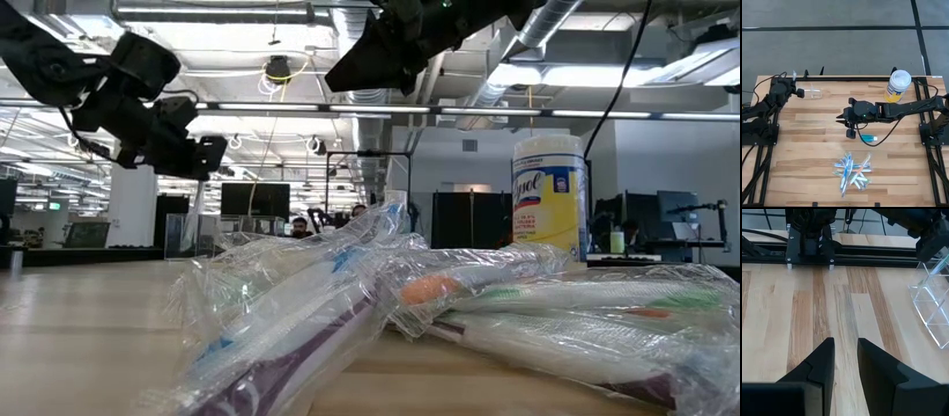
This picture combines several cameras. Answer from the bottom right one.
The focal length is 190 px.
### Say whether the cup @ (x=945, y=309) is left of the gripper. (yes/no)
no

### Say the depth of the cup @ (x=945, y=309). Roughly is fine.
422 mm

